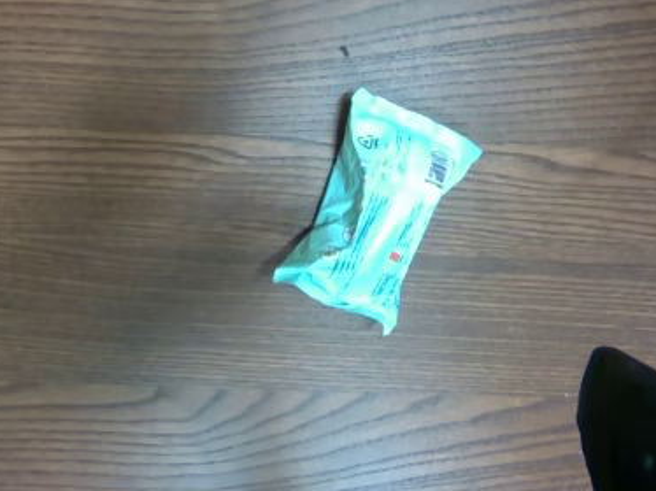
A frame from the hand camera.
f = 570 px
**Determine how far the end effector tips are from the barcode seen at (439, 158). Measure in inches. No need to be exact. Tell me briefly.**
About 10 inches straight-line.

